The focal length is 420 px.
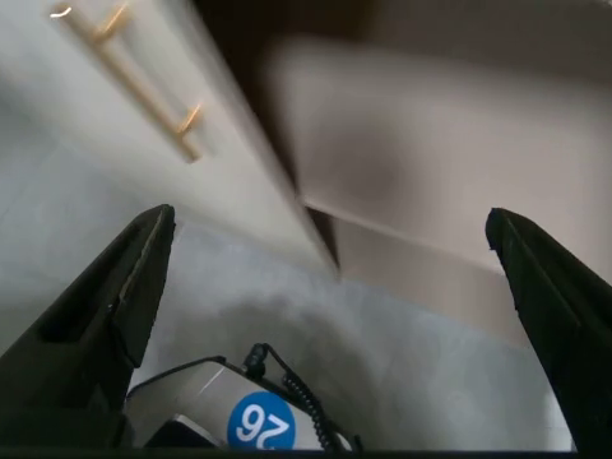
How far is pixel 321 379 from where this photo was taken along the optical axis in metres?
0.783

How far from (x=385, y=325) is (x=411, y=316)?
0.164 ft

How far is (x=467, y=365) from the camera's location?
2.352 feet

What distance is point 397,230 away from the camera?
1.500ft

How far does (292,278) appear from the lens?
0.861 m

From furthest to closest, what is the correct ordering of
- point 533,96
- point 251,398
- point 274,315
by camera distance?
1. point 274,315
2. point 251,398
3. point 533,96

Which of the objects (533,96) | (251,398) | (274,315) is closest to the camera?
(533,96)

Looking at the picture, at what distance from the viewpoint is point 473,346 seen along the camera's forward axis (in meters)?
0.723

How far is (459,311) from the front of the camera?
0.716 m

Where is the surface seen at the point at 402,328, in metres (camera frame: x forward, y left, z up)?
(0.768, -0.177, -0.182)

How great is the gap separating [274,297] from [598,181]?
1.980ft

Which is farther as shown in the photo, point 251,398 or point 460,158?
point 251,398

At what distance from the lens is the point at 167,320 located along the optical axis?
35.78 inches

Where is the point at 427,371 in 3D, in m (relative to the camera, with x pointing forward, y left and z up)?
(0.732, -0.214, -0.250)

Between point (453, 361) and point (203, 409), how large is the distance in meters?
0.424

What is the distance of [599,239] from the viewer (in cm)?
39.5

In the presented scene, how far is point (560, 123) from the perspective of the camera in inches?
17.49

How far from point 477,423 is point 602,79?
21.19 inches

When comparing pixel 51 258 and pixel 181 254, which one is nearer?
pixel 51 258

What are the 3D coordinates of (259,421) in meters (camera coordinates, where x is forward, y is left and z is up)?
(0.597, 0.067, -0.276)

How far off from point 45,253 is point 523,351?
0.810 metres

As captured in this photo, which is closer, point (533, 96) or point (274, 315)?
point (533, 96)
